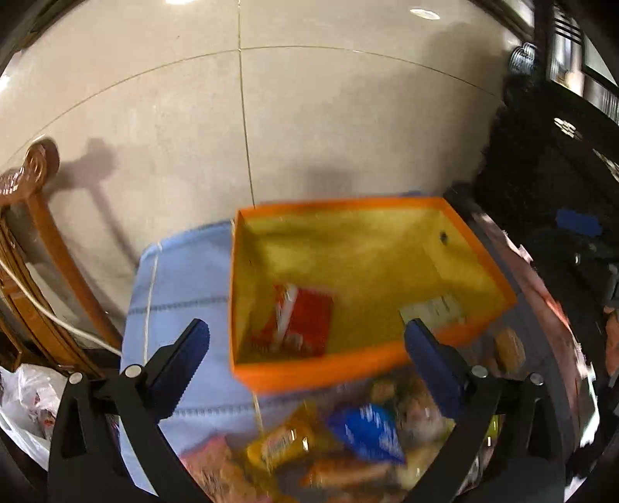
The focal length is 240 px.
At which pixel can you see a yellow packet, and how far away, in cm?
[279,445], 20.1 cm

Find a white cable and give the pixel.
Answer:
(47,313)

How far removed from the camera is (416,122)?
0.366 metres

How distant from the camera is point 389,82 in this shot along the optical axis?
30.6cm

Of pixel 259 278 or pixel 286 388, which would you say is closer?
pixel 286 388

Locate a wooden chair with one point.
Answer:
[59, 249]

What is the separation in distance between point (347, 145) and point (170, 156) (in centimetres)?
30.7

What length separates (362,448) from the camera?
18.2cm

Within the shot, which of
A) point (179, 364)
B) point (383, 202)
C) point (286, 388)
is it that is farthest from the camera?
point (383, 202)

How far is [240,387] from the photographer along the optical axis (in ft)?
0.939

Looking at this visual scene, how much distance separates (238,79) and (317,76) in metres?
0.118

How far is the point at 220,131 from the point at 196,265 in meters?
0.246

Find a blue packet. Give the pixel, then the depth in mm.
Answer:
[368,430], 192 mm

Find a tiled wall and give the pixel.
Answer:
(271, 116)

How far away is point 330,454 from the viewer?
20.0 cm

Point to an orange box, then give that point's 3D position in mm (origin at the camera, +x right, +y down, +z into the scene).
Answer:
[321,372], at (15, 113, 219)

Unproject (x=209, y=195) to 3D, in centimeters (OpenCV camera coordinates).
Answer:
(-17.5, -11.4, 39.5)

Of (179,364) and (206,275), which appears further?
(206,275)

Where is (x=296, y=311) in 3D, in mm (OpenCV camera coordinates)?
(-15, 75, 334)

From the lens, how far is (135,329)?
0.330 metres

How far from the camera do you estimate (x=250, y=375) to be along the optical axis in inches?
7.73

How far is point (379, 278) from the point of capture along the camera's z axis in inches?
15.91

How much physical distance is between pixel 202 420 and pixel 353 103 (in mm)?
534
